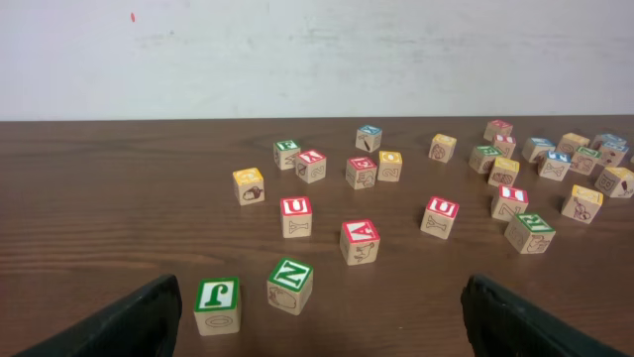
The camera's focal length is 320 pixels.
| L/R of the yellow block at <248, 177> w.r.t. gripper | Left |
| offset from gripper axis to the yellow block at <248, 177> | Left: 8.3 cm, down: 9.2 cm |
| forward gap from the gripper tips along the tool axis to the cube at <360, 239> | 17.4 cm |
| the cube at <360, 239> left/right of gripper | Right |
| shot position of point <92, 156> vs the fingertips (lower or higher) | Higher |
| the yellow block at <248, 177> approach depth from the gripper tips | 26.9 cm |
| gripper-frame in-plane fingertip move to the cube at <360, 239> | Right: 3.8 cm, down: 11.0 cm |
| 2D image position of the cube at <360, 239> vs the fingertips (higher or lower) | Higher |
